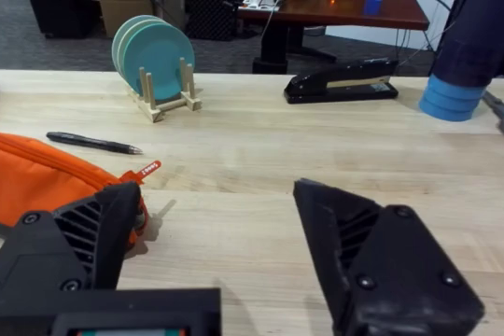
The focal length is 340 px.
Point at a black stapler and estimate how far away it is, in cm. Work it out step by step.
Position in the image: (355, 80)
Edges: (289, 83), (388, 78)
Span in pixels = √((388 - 289)² + (83 - 78)²) = 99 px
True span ≈ 15.9 cm
Distance from the camera = focal length · true span / span in pixels = 340 · 15.9 / 99 = 54.6 cm
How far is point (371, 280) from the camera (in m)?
0.110
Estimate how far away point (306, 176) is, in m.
0.419
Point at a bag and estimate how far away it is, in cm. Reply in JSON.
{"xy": [8, 176], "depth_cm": 31.5}
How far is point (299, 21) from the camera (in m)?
1.252
